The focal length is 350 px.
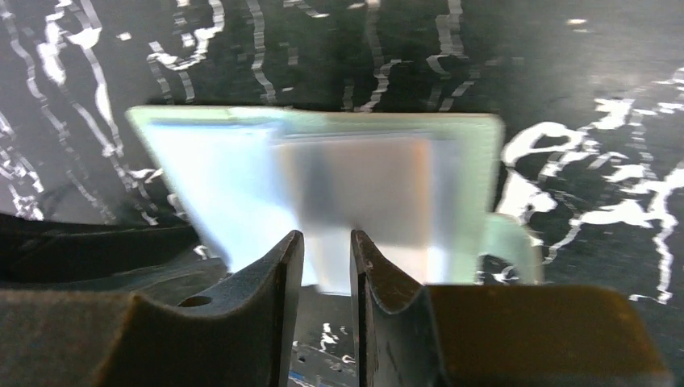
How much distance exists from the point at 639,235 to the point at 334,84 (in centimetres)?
11.7

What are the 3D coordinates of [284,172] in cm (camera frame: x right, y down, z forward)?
(-2.6, -1.1, 15.5)

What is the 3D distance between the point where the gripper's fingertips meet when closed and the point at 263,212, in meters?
0.04

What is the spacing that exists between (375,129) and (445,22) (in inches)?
1.66

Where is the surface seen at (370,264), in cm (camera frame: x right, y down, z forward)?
(0.8, 1.9, 10.0)

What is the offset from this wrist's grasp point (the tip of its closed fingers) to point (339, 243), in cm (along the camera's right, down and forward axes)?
(0.6, 0.5, 2.2)

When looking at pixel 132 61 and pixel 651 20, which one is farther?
pixel 132 61

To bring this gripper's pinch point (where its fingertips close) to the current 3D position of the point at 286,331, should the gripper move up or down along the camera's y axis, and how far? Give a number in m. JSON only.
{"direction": "down", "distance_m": 0.023}

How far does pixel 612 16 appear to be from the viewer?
86 mm

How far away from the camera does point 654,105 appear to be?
0.308 ft

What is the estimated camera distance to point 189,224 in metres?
0.21

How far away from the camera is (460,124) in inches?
4.58

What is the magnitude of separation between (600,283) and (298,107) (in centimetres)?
13.7

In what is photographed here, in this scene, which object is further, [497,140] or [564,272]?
[564,272]

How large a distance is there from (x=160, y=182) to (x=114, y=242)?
0.130 ft

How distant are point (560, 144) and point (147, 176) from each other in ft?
0.66

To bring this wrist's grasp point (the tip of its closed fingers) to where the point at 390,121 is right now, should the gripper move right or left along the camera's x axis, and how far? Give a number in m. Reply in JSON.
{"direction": "right", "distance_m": 0.025}

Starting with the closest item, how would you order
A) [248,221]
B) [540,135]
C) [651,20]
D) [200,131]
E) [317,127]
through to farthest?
[651,20]
[540,135]
[317,127]
[200,131]
[248,221]

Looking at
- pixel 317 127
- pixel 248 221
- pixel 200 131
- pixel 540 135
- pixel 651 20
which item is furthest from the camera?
pixel 248 221

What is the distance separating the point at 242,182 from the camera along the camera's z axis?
168 millimetres

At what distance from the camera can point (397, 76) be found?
0.372ft

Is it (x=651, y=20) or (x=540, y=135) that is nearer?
(x=651, y=20)

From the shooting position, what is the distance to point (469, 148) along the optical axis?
120 mm

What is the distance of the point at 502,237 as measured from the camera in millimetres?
139

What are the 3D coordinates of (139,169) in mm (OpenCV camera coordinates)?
(-115, -16, 197)

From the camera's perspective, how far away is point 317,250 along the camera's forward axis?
0.591 ft

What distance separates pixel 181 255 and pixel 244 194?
0.07 m
